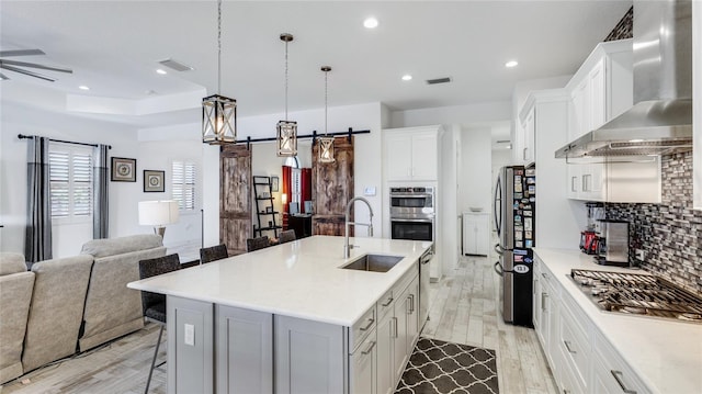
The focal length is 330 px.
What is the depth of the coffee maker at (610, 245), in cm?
249.0
